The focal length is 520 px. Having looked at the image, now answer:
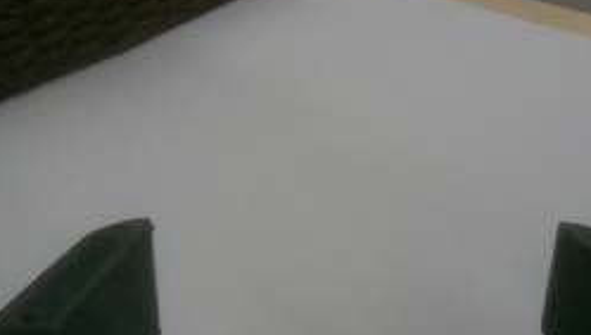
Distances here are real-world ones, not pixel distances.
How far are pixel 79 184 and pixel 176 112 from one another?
3.19 inches

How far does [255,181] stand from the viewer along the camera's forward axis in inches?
11.23

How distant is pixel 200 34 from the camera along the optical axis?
432 mm

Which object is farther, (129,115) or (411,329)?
(129,115)

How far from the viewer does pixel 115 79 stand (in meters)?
0.382

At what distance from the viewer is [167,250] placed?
24.9 cm

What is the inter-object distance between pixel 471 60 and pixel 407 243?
19.0 cm

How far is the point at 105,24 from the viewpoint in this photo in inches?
15.65

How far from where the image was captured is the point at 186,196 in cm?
27.9

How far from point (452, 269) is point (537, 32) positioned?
0.263 m

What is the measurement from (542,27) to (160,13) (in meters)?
0.306

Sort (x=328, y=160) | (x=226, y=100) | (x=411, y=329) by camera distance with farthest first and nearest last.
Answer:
(x=226, y=100)
(x=328, y=160)
(x=411, y=329)

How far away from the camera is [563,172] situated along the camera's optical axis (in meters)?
0.281

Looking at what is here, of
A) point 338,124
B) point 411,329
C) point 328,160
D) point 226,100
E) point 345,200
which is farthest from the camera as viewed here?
point 226,100

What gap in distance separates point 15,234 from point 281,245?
137 millimetres

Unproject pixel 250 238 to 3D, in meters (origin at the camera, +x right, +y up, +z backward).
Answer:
(-0.022, -0.035, -0.252)

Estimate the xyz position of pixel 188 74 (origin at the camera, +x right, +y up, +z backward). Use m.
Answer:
(-0.077, 0.066, -0.380)

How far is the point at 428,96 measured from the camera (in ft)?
1.131

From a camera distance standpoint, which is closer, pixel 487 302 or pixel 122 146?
pixel 487 302

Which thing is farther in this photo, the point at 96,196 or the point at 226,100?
the point at 226,100

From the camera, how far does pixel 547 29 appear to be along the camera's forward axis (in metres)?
0.415

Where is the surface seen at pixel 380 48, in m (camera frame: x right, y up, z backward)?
(0.065, 0.089, -0.400)

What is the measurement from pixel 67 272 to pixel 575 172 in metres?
0.277
